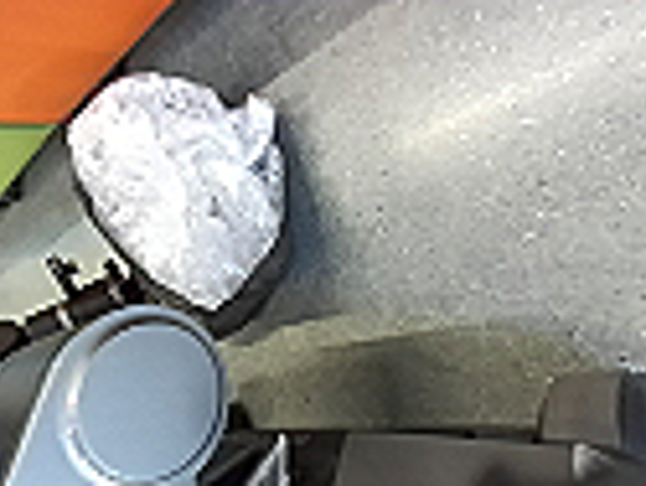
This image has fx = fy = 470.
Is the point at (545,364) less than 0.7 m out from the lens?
yes
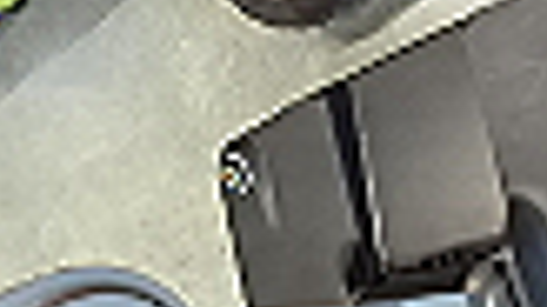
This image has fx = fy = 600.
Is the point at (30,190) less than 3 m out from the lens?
yes
